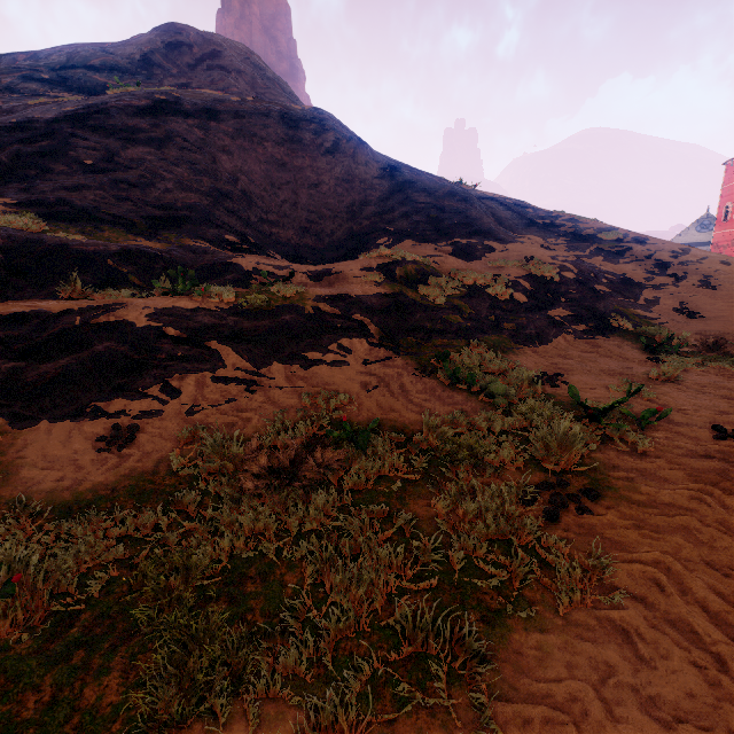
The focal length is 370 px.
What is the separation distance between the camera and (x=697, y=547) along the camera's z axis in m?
2.83

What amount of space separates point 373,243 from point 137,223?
805 centimetres

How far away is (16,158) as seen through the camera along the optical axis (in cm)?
1025

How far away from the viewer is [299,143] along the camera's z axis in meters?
15.9

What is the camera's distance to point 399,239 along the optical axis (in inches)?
576

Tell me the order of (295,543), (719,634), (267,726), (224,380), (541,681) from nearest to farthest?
(267,726), (541,681), (719,634), (295,543), (224,380)

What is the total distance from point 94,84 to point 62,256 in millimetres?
21861

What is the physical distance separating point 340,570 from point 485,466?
86.0 inches

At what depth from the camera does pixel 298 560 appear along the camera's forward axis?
2812 mm

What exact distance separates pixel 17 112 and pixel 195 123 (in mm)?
7519

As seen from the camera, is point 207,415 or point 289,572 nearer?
point 289,572

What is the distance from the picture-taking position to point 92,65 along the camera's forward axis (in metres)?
22.2

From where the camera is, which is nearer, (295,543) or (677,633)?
(677,633)

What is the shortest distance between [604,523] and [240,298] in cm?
653

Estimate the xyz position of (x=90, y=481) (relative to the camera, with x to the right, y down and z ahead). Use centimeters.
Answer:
(-279, 115, 370)

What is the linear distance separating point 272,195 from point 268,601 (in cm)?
1474

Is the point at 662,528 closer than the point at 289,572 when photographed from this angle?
No

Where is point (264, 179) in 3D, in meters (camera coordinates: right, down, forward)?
(-4.02, -7.34, 14.36)

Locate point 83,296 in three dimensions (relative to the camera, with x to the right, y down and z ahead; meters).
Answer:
(-5.40, -1.34, 6.98)

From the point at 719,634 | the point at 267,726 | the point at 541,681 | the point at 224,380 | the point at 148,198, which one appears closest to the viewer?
the point at 267,726

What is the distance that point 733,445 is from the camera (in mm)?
4359

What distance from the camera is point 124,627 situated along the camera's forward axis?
90.6 inches

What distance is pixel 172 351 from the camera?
569 centimetres
